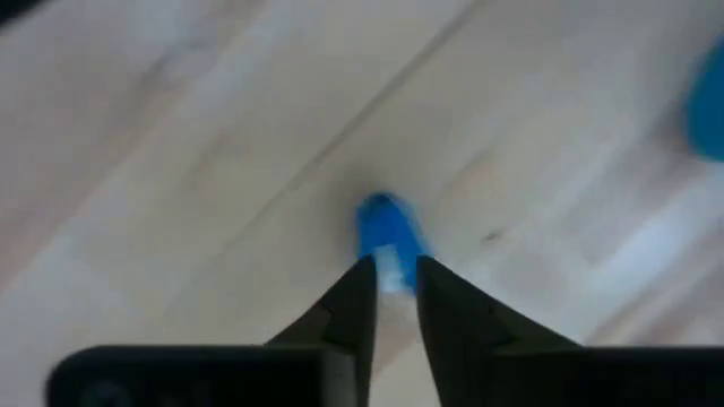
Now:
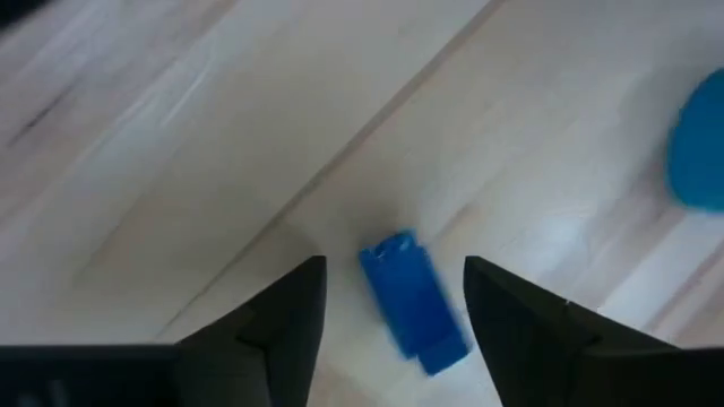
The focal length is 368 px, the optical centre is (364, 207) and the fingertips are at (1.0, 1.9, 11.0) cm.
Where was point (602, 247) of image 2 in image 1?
[617, 195]
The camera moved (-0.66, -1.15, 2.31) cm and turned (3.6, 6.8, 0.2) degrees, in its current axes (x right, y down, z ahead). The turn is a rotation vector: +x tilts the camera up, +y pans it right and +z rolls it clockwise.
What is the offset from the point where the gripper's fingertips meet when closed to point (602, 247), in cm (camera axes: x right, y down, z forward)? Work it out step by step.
Match in image 1: (617, 195)
Lens distortion: small
Corrected for the turn = (617, 195) rotated by (-3.6, -6.8, -0.2) degrees = (557, 217)
Parallax in x = 557 − 602 = -45 px
Pixels from centre = 557 − 364 = 193 px
Depth = (focal length × move right − pixels from centre × move ahead) / parallax = (368 × (-0.66) − 193 × 2.31) / (-45) = (-242.88 − 445.83) / (-45) = -688.71 / (-45) = 15.3 cm
Right of the camera = (x − centre x) × depth / focal length = (602 − 364) × 15.3 / 368 = 9.9 cm
Down from the camera = (y − centre y) × depth / focal length = (247 − 207) × 15.3 / 368 = 1.7 cm
Offset = (right, down, depth) − fingertips = (9.9, 1.7, 15.3) − (1.0, 1.9, 11.0) = (8.9, -0.2, 4.3) cm
Would the fingertips close on that exact spot? no
